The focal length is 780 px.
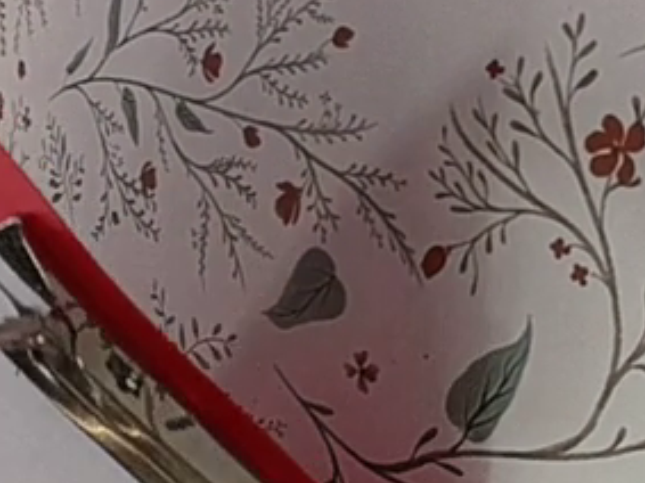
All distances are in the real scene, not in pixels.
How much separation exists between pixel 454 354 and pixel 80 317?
3.42 inches

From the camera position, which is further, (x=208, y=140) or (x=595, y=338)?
(x=208, y=140)

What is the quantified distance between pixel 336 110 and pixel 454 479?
9.4cm

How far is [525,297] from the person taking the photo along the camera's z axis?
15.5 centimetres

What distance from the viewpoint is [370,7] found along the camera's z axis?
0.598 ft

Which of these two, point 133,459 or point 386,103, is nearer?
point 133,459

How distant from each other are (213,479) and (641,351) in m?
0.08

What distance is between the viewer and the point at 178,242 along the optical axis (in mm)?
255

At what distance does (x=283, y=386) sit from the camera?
0.22 m

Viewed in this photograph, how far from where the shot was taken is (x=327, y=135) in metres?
0.20

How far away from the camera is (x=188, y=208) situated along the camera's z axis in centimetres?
24.9

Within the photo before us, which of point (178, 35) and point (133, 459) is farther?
point (178, 35)

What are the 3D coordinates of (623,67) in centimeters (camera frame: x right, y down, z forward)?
(5.5, -3.3, 13.5)

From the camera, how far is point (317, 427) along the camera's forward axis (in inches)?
8.22

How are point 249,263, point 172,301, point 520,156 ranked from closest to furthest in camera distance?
point 520,156, point 249,263, point 172,301

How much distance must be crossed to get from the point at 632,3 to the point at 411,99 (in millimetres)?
58

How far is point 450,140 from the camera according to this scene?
0.547 ft

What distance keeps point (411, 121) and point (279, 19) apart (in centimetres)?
5.8

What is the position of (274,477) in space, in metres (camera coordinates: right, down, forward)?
(-0.009, 0.042, 0.137)

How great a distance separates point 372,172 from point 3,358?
0.317 feet

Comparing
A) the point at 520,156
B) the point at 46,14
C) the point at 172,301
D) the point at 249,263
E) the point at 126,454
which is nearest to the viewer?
the point at 126,454

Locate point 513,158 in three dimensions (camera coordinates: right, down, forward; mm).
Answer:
(39, -17, 155)

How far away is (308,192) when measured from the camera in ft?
0.67
